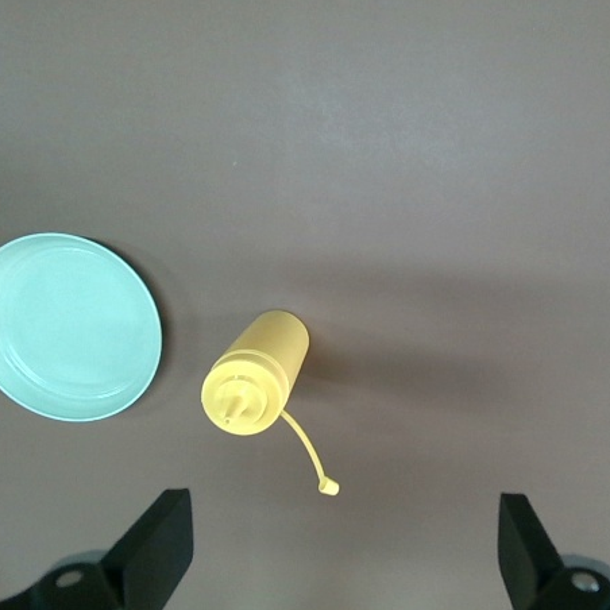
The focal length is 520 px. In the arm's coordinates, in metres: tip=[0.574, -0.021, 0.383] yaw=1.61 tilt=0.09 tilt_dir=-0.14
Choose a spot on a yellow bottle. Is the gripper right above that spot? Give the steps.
Yellow bottle: pixel (254, 377)
Spot straight below the gripper: (376, 296)
Offset right in the image ≈ -0.089 m
Offset up in the image ≈ -0.034 m
Image right, in the arm's axes = (cos(yaw), sin(yaw)) = (cos(1.61), sin(1.61)) = (-0.039, 0.999)
Image up, in the arm's axes = (-sin(yaw), cos(yaw)) = (-0.999, -0.039)
Move = offset right * image right + offset up * image up = -0.089 * (-0.039, 0.999) + (-0.034) * (-0.999, -0.039) = (0.037, -0.088) m
Goal = tip + move = (0.574, -0.021) + (0.037, -0.088) = (0.611, -0.109) m
Length of the move = sqrt(0.037^2 + (-0.088)^2) = 0.095 m
Lined up (within 0.02 m)? 0.095 >= 0.02, so no
